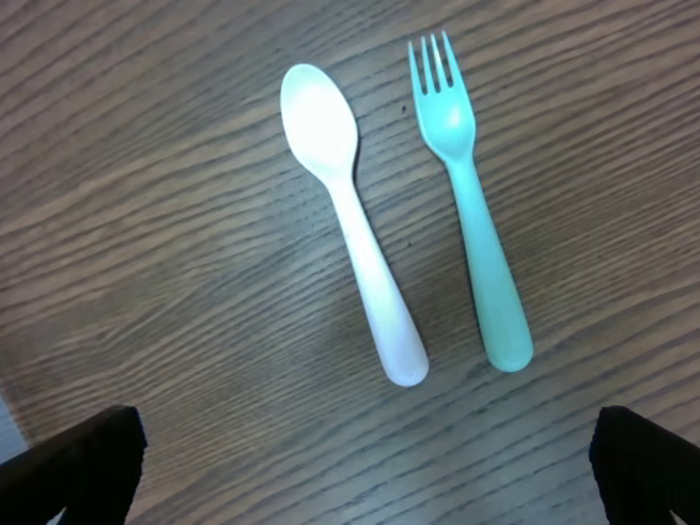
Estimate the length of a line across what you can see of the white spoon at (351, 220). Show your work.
Actual size ≈ 15.9 cm
Endpoints: (299, 64), (406, 385)
Size in the image = √((406 − 299)² + (385 − 64)²) = 338 px
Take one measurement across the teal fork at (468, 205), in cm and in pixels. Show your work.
Actual size ≈ 16.3 cm
Endpoints: (425, 38), (511, 371)
Size in the image = √((511 − 425)² + (371 − 38)²) = 344 px
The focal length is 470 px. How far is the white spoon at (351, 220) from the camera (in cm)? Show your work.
Depth = focal length × actual size / size in the image = 470 × 15.9 / 338 = 22.1 cm
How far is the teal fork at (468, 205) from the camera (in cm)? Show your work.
Depth = focal length × actual size / size in the image = 470 × 16.3 / 344 = 22.3 cm
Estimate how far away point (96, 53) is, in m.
0.233
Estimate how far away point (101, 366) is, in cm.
24.9
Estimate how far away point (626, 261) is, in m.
0.223
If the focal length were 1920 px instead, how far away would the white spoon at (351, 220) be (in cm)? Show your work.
Depth = focal length × actual size / size in the image = 1920 × 15.9 / 338 = 90.3 cm
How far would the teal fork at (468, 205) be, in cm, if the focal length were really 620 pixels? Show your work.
Depth = focal length × actual size / size in the image = 620 × 16.3 / 344 = 29.4 cm
